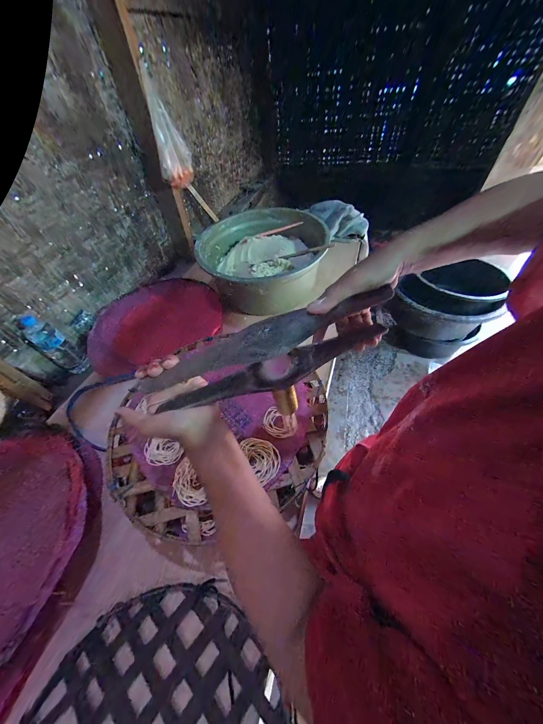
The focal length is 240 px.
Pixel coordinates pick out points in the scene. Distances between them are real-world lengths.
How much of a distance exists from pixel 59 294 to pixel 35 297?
0.220 feet

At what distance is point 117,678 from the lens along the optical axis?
0.32 m

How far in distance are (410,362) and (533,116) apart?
1.29 m

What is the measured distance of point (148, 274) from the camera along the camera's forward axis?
3.493 feet

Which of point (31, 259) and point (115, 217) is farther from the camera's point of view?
point (115, 217)

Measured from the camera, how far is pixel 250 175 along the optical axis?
176.4 cm

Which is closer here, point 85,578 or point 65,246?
point 85,578

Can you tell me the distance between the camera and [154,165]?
3.145 ft

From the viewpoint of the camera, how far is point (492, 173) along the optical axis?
48.75 inches

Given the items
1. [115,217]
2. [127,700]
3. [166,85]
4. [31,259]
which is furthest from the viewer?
[166,85]

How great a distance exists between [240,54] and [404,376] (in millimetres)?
2312

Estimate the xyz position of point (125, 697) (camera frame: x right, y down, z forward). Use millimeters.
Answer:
(-194, 445, 314)

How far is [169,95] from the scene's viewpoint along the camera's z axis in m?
0.99

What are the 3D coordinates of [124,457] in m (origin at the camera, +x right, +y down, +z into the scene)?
(-0.264, 0.171, 0.425)

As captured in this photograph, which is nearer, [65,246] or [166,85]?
[65,246]

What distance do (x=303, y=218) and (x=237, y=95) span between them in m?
1.47

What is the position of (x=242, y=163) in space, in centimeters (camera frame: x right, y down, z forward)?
(-20.5, -140.0, 167.2)

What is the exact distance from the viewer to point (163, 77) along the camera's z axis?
960 mm

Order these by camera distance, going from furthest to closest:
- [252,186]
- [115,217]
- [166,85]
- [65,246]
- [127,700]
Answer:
[252,186] → [166,85] → [115,217] → [65,246] → [127,700]

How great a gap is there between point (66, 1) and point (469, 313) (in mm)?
1877

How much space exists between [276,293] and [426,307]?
1019 millimetres

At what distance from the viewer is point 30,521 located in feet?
1.30

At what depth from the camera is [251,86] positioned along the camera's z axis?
154.7 centimetres
